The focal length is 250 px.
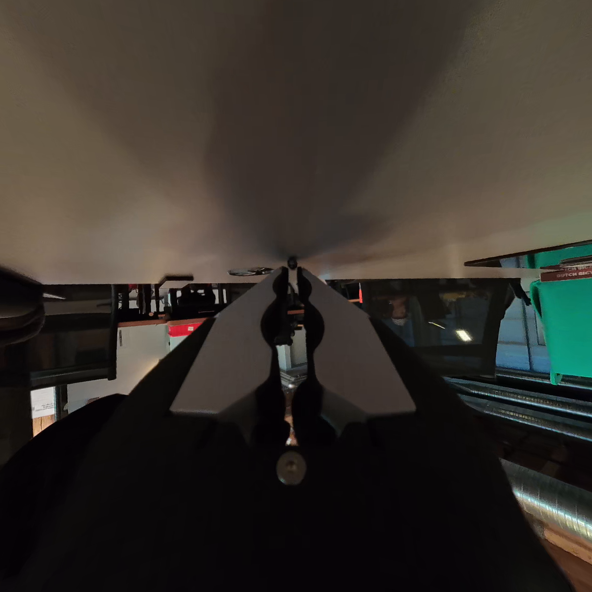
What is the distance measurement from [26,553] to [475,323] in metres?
1.046

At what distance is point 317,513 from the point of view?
43 millimetres

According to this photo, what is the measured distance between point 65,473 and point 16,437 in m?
0.554

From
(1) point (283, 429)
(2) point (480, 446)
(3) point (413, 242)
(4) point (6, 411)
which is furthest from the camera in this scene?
(4) point (6, 411)

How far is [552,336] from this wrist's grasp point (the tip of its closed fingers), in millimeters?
878

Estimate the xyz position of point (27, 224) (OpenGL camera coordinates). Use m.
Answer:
(-0.077, 0.021, -0.072)

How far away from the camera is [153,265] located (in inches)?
5.43

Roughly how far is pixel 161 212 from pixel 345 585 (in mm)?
88

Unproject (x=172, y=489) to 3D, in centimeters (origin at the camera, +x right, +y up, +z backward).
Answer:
(-2.3, -3.6, -4.6)

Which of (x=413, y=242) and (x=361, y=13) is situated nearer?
(x=361, y=13)

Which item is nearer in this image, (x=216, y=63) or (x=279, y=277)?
(x=216, y=63)

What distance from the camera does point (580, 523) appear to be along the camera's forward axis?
2.072 meters

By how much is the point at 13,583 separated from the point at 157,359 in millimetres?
4063

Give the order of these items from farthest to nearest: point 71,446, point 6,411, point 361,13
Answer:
point 6,411
point 71,446
point 361,13

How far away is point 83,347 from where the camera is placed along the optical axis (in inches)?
55.56

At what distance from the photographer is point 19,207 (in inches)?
2.42

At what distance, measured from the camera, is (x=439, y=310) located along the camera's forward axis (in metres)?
0.854

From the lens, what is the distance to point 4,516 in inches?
6.78

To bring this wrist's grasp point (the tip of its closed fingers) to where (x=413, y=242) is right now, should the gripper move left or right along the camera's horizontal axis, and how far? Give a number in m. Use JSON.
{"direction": "right", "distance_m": 0.064}

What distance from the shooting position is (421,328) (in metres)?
0.874

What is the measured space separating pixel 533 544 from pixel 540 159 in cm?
7.8

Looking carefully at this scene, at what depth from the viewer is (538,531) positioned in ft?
8.881

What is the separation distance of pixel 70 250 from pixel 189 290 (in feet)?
8.384

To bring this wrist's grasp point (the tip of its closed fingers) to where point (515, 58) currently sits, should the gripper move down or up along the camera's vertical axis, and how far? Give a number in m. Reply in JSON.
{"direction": "up", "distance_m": 0.016}

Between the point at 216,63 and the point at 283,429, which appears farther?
the point at 283,429

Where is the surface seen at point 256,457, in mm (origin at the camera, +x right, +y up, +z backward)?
(-8, -33, -51)

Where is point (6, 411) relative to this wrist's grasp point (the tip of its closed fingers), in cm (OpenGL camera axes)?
(-57.6, -24.4, -34.2)
